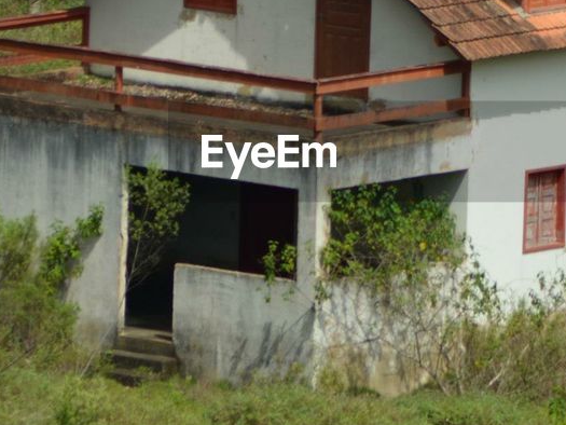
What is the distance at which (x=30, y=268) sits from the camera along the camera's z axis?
19.5m

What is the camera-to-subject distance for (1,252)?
19482 millimetres

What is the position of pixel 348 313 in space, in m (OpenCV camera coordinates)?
(0.60, 0.92, 18.22)

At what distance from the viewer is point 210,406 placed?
55.8ft

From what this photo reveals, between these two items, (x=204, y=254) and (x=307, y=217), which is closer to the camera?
(x=307, y=217)

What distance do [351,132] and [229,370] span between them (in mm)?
2484

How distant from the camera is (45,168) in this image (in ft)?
63.9

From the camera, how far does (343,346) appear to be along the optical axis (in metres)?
18.2

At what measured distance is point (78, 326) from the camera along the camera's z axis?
19.5 metres

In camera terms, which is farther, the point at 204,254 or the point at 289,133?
the point at 204,254

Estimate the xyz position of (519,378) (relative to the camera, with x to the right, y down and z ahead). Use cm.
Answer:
(222, 155, 1858)

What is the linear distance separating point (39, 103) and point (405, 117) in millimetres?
3615

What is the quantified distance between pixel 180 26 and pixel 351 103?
225cm

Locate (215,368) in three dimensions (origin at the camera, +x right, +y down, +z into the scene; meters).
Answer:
(-0.62, 1.43, 18.37)

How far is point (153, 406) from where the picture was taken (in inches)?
673

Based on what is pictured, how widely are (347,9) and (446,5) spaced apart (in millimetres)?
1200

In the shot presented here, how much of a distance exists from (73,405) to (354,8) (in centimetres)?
618

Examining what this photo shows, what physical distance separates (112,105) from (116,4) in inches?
108

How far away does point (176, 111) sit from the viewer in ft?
61.2

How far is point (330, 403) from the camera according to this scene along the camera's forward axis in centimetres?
1701
